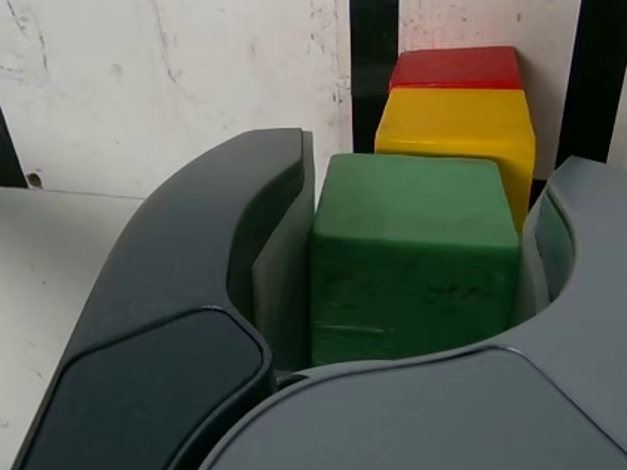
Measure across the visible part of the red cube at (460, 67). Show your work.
True span ≈ 4.0 cm
Edges: (394, 68), (519, 67)
Apparent span = √((519 - 394)² + (68 - 67)²) = 125 px
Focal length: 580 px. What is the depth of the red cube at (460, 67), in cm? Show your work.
Distance from the camera = focal length × true span / apparent span = 580 × 4.0 / 125 = 18.6 cm
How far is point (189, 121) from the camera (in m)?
0.254
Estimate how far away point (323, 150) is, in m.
0.244
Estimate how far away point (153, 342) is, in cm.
7.1
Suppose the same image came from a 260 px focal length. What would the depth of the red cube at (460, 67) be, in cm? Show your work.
Distance from the camera = focal length × true span / apparent span = 260 × 4.0 / 125 = 8.3 cm
